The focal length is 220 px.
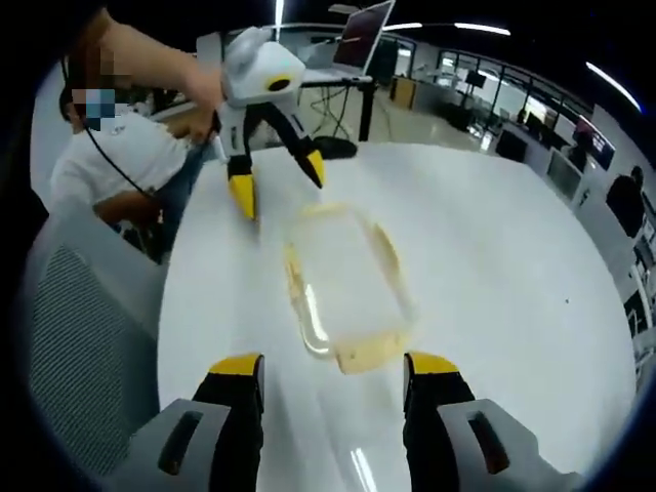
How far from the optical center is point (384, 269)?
0.238 meters

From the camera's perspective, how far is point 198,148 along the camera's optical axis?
58.0 cm

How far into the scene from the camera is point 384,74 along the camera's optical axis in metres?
3.441

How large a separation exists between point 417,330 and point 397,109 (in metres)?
4.543

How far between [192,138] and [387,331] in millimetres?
872

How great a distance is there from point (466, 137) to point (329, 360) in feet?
14.013

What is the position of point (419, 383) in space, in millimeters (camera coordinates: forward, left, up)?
(73, -37, -55)

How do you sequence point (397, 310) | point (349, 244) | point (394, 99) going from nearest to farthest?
1. point (397, 310)
2. point (349, 244)
3. point (394, 99)

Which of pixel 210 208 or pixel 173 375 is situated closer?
pixel 173 375

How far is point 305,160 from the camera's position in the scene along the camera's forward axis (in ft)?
0.838

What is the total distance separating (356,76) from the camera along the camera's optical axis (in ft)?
1.257

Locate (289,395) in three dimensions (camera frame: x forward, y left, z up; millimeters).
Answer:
(152, 35, -120)

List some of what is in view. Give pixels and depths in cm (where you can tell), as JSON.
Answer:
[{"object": "grey mesh office chair", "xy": [72, 349]}, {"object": "clear rectangular plastic food container", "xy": [343, 287]}, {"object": "white shirt", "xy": [118, 154]}, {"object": "round white counter", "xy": [492, 267], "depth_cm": 24.8}, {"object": "stand", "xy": [366, 111], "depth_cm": 60.4}]

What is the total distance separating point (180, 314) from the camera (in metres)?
0.186

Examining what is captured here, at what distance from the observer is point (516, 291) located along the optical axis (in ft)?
0.729

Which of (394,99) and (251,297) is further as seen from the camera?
(394,99)

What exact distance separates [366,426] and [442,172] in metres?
0.466

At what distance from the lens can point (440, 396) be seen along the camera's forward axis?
0.203 ft
